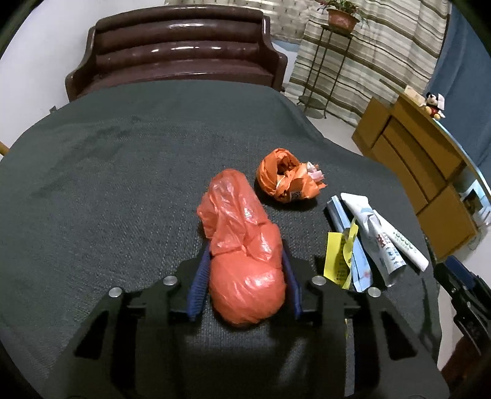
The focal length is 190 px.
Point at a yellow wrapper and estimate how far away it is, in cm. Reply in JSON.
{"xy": [338, 258], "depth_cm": 11.6}
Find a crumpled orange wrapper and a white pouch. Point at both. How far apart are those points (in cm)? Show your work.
Crumpled orange wrapper: pixel (285, 178), depth ~ 14.8 cm
White pouch: pixel (377, 233), depth ~ 13.3 cm
Gap across the image ~ 9.4 cm
Depth gap = 14.8 - 13.3 = 1.5 cm
Distance = sqrt(gap across the image**2 + depth gap**2) = sqrt(9.4**2 + 1.5**2) = 9.5 cm
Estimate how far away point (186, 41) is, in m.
1.281
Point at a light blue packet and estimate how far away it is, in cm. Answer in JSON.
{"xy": [359, 264], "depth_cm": 13.1}
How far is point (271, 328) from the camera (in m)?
0.102
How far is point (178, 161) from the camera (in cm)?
17.9
